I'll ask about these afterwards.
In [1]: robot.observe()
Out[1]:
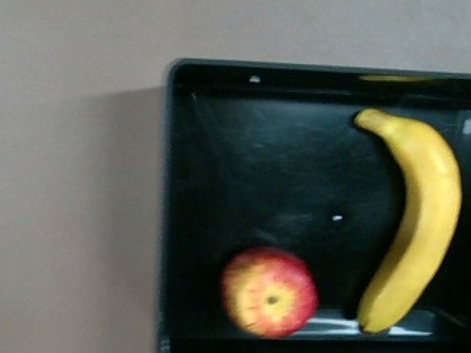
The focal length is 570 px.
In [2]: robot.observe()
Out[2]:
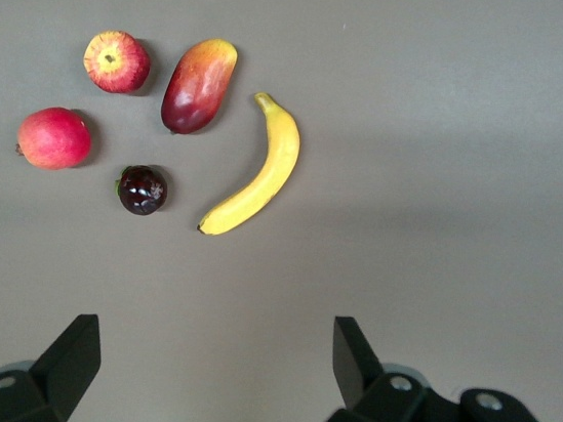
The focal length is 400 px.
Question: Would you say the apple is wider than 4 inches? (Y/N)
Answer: N.

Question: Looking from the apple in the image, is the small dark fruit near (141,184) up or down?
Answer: Down.

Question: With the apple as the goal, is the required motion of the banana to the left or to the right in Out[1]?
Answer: Left.

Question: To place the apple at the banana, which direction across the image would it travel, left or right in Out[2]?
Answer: Right.

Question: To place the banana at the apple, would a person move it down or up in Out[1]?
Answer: Down.

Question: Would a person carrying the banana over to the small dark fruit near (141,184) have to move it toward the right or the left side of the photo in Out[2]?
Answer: Left.

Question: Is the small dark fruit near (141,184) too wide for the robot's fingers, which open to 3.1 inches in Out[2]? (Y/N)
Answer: N.

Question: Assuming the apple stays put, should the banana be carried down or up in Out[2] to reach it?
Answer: Up.

